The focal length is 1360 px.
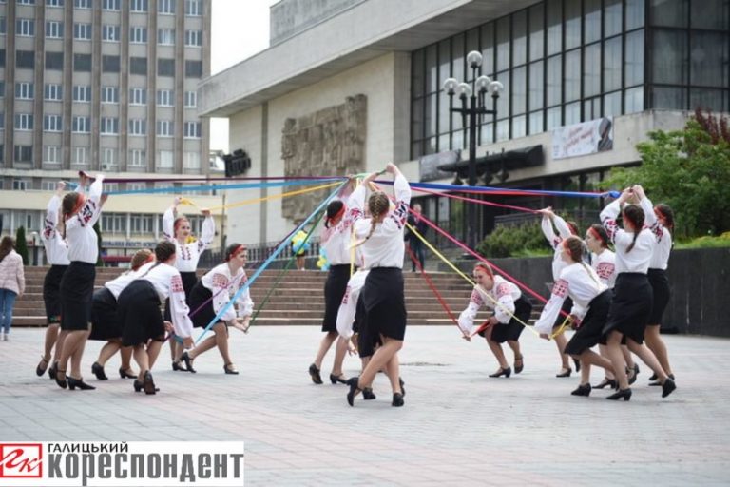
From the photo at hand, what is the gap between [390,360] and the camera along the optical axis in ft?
40.0

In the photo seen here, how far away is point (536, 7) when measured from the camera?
47.0 metres

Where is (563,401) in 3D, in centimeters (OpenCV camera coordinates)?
(187, 150, 1281)

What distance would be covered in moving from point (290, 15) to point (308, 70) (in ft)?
33.8

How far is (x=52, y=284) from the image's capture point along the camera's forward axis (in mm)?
14594

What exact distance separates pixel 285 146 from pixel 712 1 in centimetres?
2811

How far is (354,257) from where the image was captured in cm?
1411

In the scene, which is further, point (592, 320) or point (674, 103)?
point (674, 103)

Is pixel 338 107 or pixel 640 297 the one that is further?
pixel 338 107

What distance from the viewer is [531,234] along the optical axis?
36.1m

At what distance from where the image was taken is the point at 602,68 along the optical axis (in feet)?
141

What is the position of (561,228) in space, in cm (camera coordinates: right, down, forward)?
(229, -17, 1581)

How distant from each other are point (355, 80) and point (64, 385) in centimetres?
4682

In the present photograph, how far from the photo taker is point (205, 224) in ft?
56.1

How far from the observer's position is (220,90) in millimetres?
72688

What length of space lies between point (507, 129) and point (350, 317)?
115 feet

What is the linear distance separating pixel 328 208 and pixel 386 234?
2.23m

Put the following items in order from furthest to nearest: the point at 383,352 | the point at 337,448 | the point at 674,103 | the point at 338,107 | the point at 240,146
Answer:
the point at 240,146, the point at 338,107, the point at 674,103, the point at 383,352, the point at 337,448

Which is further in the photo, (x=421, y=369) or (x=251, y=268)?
(x=251, y=268)

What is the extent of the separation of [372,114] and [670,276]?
3084cm

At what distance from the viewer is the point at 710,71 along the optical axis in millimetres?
41969

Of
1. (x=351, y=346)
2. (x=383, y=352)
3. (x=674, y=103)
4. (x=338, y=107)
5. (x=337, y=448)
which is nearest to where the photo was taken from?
(x=337, y=448)

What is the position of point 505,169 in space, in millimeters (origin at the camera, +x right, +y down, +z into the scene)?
(4792, -2518, 46312)
